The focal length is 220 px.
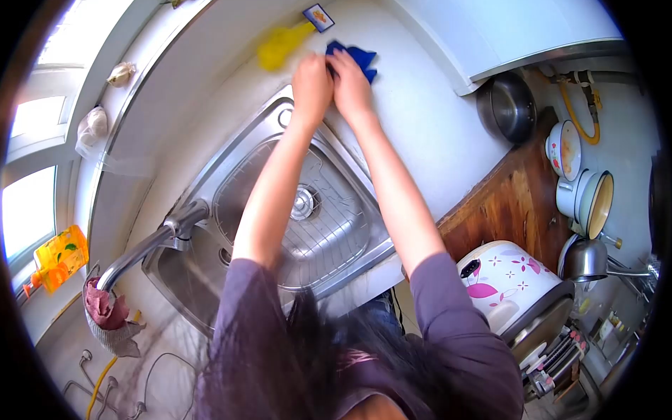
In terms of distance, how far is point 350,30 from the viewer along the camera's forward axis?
309 millimetres

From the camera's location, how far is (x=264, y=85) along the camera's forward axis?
345 mm

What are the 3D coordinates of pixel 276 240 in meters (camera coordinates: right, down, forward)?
(-0.073, 0.038, 0.258)

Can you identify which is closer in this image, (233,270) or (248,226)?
(233,270)

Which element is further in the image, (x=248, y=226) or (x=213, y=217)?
(x=213, y=217)

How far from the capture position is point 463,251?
0.389 meters

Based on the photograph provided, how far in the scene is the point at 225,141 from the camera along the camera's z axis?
0.385 metres

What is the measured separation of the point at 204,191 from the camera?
0.421 meters

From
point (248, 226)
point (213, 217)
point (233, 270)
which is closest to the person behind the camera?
point (233, 270)

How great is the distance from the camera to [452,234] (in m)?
0.374

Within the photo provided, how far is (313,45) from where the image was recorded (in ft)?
1.055

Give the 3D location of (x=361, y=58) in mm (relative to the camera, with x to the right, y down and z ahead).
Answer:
(47, -281, 331)

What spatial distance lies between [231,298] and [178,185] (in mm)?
360

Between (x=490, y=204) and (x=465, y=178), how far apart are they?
7.9 centimetres

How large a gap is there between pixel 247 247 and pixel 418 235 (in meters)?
0.205

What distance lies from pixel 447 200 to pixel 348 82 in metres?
0.305

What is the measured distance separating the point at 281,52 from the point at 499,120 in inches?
18.35

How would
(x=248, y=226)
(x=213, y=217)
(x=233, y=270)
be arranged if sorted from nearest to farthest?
(x=233, y=270)
(x=248, y=226)
(x=213, y=217)

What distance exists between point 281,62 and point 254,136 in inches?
6.10

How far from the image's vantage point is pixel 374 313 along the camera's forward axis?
52.0cm

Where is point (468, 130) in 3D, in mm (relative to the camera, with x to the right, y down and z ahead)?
(274, -162, 368)

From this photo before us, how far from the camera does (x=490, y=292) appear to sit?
0.260 meters
